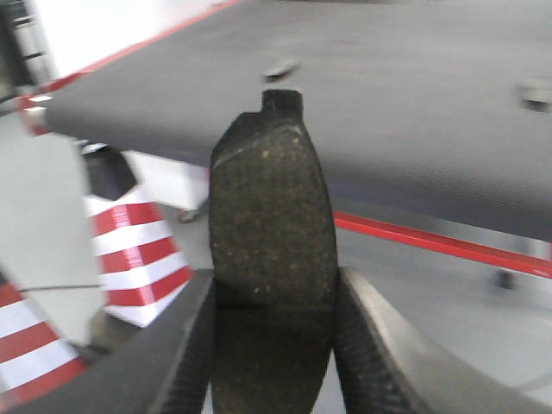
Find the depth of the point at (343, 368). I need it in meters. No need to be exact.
0.11 meters from the camera.
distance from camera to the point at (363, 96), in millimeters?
Around 792 millimeters.
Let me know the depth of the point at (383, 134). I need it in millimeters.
Somewhere near 676 millimeters.
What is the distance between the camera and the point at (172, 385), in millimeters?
It's roughly 70 millimeters from the lens.
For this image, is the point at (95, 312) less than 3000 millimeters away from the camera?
yes
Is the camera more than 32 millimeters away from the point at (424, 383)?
yes
